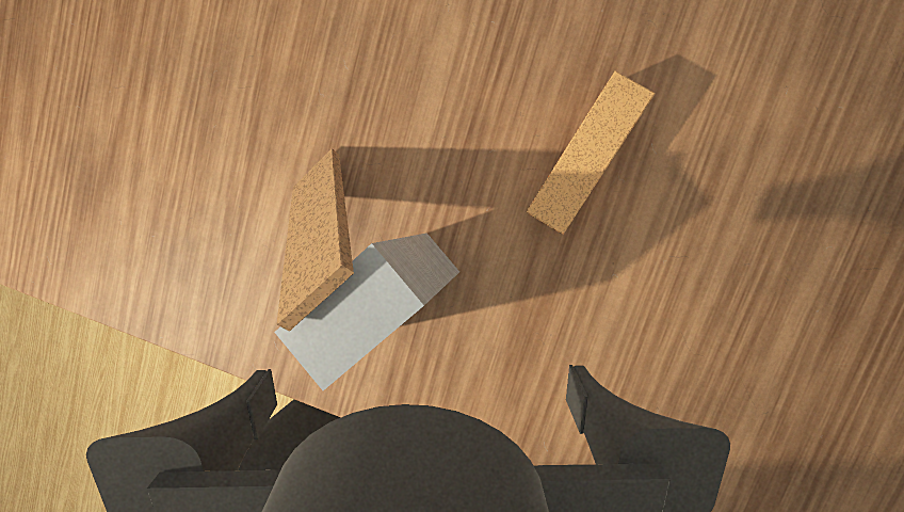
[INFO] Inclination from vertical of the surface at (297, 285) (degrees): 37 deg
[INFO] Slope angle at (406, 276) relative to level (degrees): 89 deg
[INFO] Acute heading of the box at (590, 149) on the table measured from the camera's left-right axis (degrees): 59 deg
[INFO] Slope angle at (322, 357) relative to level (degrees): 0 deg
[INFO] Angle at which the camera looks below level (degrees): 79 deg
